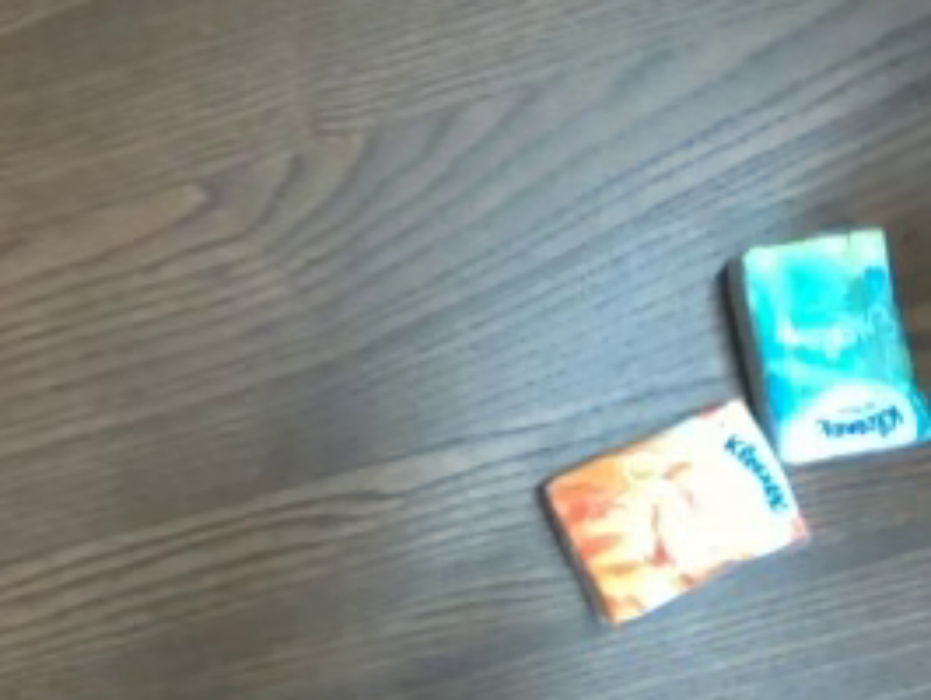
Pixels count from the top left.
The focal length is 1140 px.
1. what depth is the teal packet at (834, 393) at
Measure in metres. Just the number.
0.376
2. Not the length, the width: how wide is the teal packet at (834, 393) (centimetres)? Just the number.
5.1
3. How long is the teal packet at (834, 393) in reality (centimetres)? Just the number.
7.4
